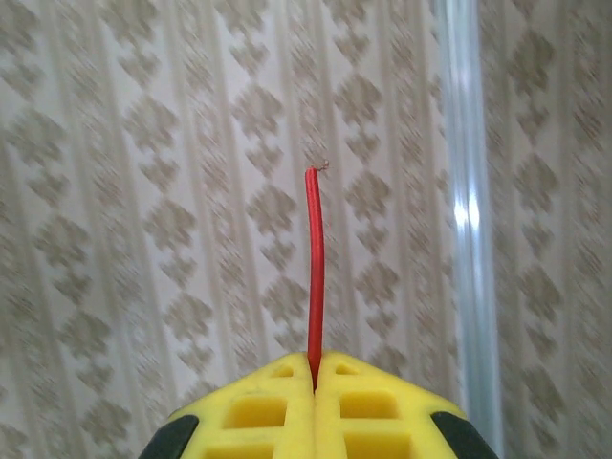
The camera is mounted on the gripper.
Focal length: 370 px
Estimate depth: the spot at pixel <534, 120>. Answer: 42.0 cm
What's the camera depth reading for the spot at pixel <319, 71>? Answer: 50.9 cm
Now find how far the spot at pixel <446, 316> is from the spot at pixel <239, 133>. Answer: 41.9 cm
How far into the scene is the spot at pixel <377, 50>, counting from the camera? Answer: 51.6 cm
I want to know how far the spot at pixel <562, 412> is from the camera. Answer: 44.7 cm
